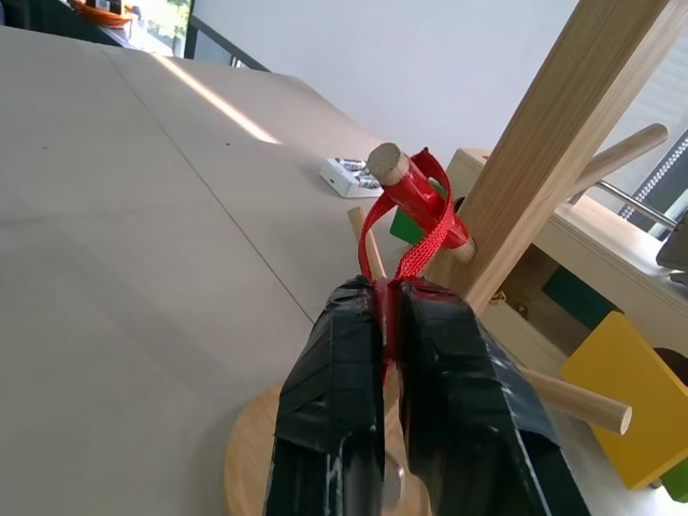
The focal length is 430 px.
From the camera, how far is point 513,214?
0.130 metres

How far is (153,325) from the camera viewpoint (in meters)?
0.268

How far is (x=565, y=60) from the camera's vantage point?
0.380 ft

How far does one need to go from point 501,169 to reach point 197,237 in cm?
28.2

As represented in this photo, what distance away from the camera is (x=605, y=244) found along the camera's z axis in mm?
307

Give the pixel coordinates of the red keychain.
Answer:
[416, 230]

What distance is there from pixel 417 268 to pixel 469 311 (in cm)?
3.0

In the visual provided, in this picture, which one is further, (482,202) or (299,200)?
(299,200)

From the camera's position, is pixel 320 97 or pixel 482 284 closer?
pixel 482 284

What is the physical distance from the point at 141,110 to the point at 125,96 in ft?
0.128

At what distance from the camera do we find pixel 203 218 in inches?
14.98

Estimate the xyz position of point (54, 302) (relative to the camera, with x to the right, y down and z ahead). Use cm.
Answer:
(-17.2, 2.7, 25.4)

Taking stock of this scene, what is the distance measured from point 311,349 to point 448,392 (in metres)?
0.023

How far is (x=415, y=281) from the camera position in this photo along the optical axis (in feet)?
0.301

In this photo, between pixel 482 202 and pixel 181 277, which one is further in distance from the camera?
pixel 181 277

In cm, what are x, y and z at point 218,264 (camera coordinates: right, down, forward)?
(-9.6, 0.6, 33.9)

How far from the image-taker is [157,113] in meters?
0.515

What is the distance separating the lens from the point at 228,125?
566 millimetres
